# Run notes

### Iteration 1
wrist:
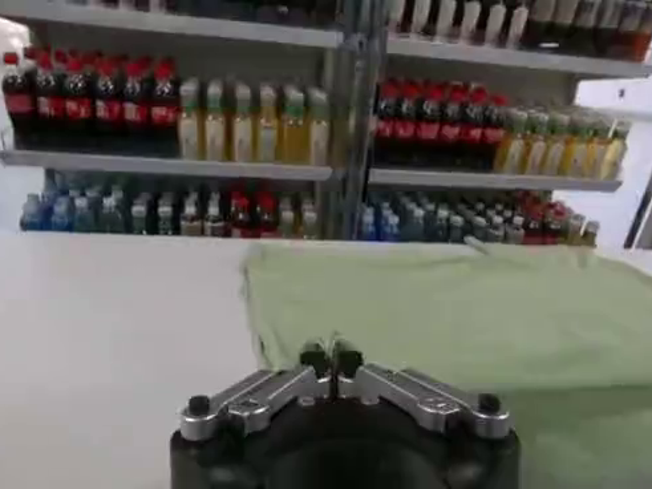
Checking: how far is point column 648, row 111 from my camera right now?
2.18 meters.
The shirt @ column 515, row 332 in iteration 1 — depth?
0.44 meters.

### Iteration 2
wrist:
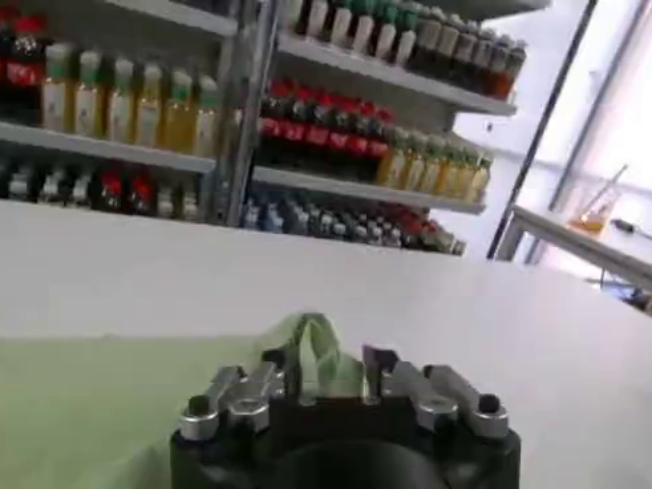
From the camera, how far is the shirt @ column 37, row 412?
0.22 meters.
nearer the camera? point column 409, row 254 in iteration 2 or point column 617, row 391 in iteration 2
Point column 617, row 391 in iteration 2.
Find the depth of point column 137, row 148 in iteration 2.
1.11 meters.
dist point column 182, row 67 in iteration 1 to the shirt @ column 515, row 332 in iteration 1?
1.32 meters.
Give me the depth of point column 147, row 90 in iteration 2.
1.10 meters.
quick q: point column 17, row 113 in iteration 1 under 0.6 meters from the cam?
Nope.
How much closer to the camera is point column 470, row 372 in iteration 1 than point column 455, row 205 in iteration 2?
1.20 meters.
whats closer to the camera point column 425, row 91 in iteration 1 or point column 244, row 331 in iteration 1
Point column 244, row 331 in iteration 1.
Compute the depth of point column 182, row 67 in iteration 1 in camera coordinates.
1.39 meters.
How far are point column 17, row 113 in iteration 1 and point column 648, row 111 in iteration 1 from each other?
2.60 meters.
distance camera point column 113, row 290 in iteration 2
0.35 meters.
